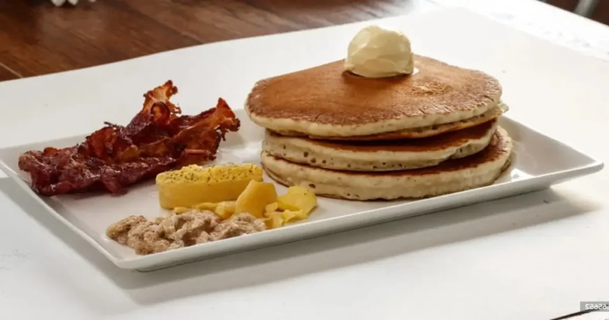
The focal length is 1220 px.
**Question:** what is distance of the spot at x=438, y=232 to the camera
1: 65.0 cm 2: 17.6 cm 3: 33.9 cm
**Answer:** 1

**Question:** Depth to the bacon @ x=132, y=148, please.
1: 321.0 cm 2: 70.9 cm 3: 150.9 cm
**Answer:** 2

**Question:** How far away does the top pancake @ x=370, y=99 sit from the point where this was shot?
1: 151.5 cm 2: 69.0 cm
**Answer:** 2

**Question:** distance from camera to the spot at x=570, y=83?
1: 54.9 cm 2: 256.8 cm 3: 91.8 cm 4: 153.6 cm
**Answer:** 3

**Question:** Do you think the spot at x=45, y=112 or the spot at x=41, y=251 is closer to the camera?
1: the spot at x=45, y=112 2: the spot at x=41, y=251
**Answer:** 2

